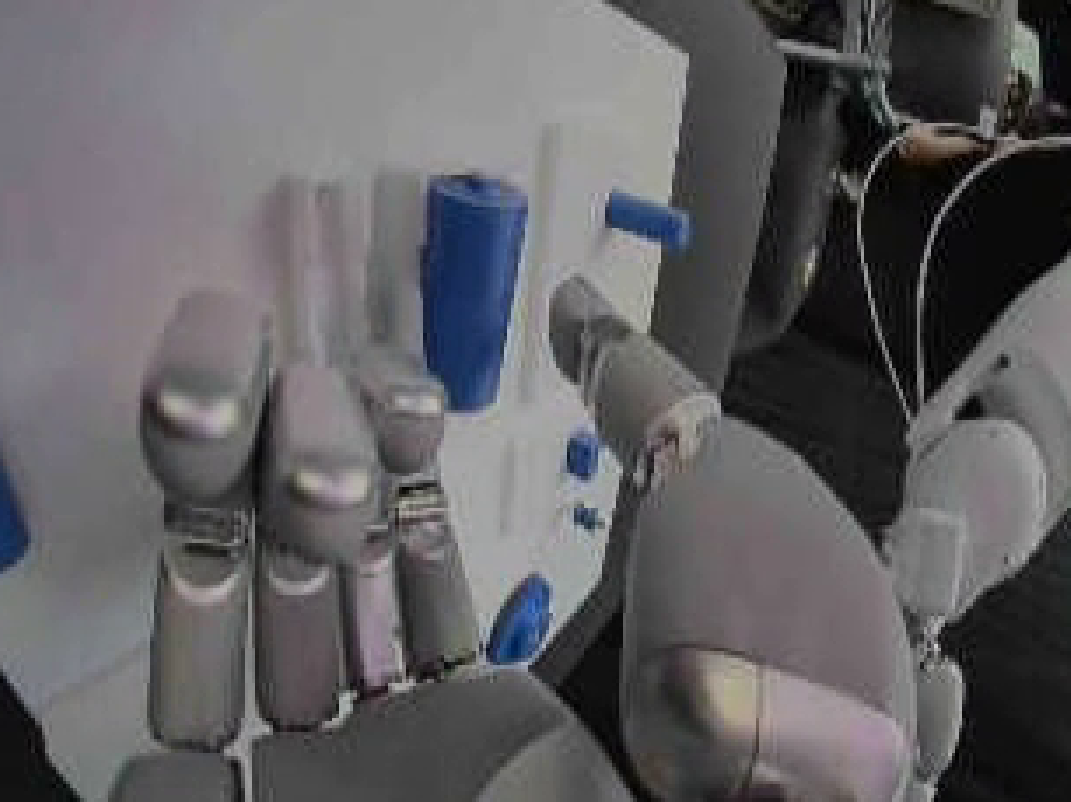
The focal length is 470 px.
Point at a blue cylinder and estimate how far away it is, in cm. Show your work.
Position in the image: (470, 281)
Edge pixels: (425, 291), (513, 299)
Size in pixels = sqrt((513 - 425)^2 + (299 - 291)^2) = 88 px
Actual size ≈ 2.6 cm
Distance from the camera = focal length * actual size / size in pixels = 470 * 2.6 / 88 = 13.9 cm
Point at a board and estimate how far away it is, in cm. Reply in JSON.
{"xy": [190, 54], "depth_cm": 8.3}
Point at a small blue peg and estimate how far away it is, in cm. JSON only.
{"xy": [642, 215], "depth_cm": 21.1}
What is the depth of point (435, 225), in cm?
13.1
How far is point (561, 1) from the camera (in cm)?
16.1
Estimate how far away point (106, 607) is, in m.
0.10
